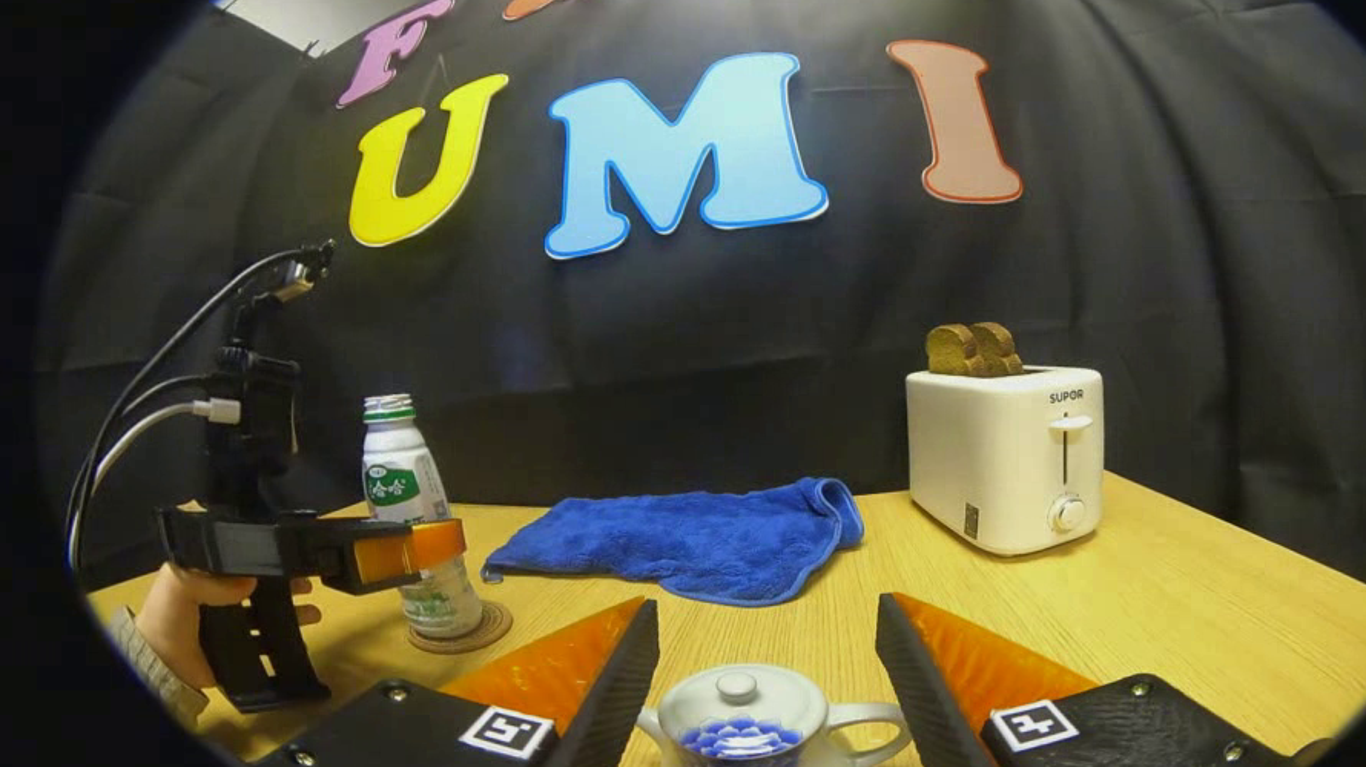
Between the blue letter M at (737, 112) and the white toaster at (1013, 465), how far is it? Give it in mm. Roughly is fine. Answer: About 576 millimeters.
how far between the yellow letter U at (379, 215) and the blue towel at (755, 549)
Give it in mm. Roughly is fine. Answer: About 785 millimeters.
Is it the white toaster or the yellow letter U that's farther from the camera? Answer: My answer is the yellow letter U.
